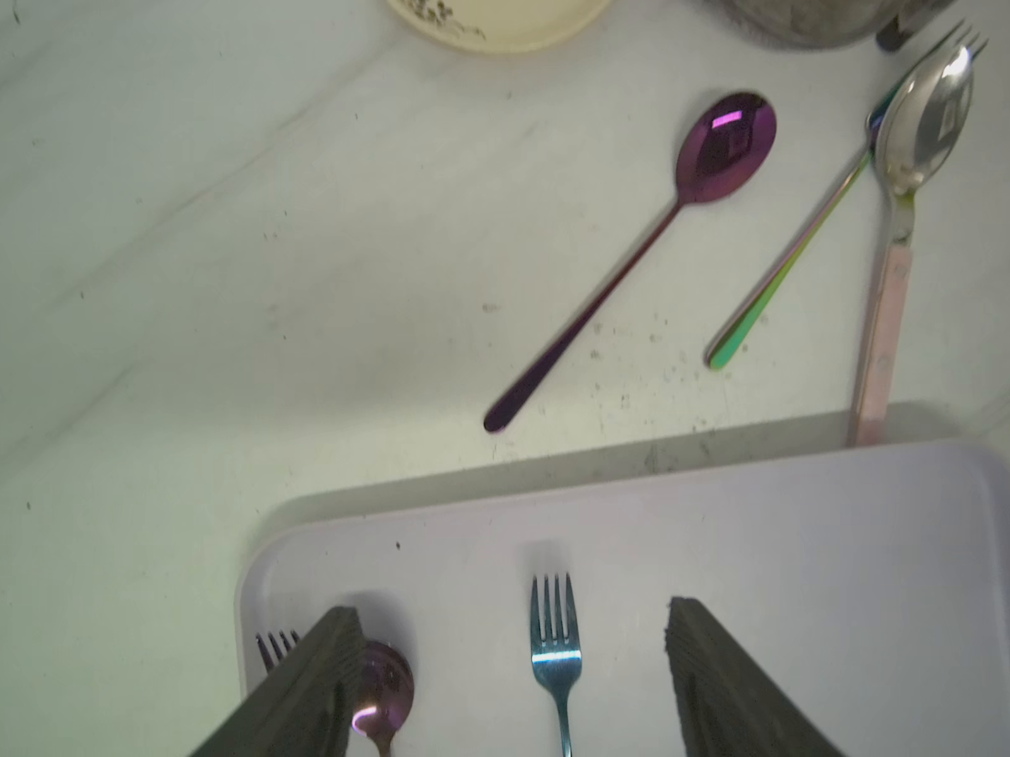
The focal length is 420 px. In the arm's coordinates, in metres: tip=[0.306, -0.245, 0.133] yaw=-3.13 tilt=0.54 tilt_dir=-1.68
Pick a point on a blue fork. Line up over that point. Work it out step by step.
Blue fork: at (554, 642)
Spot straight below the gripper: (470, 504)
Gap right in the image ≈ 0.038 m
Gap up in the image ≈ -0.059 m
Image right, in the arm's axes = (cos(yaw), sin(yaw)) = (cos(-3.13), sin(-3.13)) = (-1.000, -0.012)
Image up, in the arm's axes = (-sin(yaw), cos(yaw)) = (0.012, -1.000)
Move = gap right × image right + gap up × image up = 0.038 × (-1.000, -0.012) + (-0.059) × (0.012, -1.000) = (-0.039, 0.059) m
Goal = tip + move = (0.306, -0.245) + (-0.039, 0.059) = (0.267, -0.186) m
Distance to move = √((-0.039)² + 0.059²) = 0.071 m
Lined up to begin with (within 0.02 m)? 0.071 ≥ 0.02, so no
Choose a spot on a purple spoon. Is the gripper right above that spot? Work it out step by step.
Purple spoon: at (731, 137)
Spot straight below the gripper: (470, 504)
Gap right in the image ≈ 0.130 m
Gap up in the image ≈ 0.168 m
Image right, in the arm's axes = (cos(yaw), sin(yaw)) = (cos(-3.13), sin(-3.13)) = (-1.000, -0.012)
Image up, in the arm's axes = (-sin(yaw), cos(yaw)) = (0.012, -1.000)
Move = gap right × image right + gap up × image up = 0.130 × (-1.000, -0.012) + 0.168 × (0.012, -1.000) = (-0.128, -0.170) m
Goal = tip + move = (0.306, -0.245) + (-0.128, -0.170) = (0.178, -0.415) m
Distance to move = √((-0.128)² + (-0.170)²) = 0.213 m
Lined up (within 0.02 m)? 0.213 ≥ 0.02, so no
